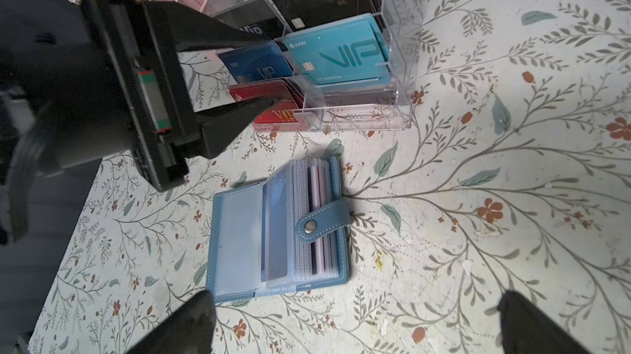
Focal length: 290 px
<question>Is the blue card seen at (338, 51) at a distance of more than 9.3 centimetres from the gripper's fingertips, in a straight line?
A) No
B) Yes</question>
<answer>B</answer>
<question>Should the robot shift its gripper right or left to make more space between the gripper and the card holder seen at (269, 230)?
A) right
B) left</question>
<answer>A</answer>
<question>If the camera-carrying gripper advances 21 centimetres, do the fingertips travel past the point even with the card holder seen at (269, 230)?
A) Yes
B) No</question>
<answer>A</answer>
